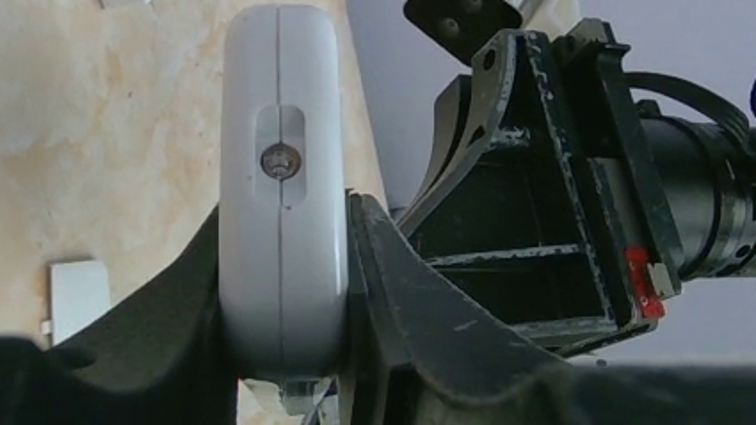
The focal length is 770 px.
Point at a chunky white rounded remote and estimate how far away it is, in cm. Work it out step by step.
Position in the image: (280, 116)
Edge pixels: (282, 6), (282, 381)
Span in pixels = 381 - 6 = 375 px
Physical span ≈ 5.1 cm
Distance from the camera = focal length * physical span / span in pixels = 770 * 5.1 / 375 = 10.5 cm
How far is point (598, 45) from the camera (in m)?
0.241
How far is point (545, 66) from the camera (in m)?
0.249
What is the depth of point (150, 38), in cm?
41.0
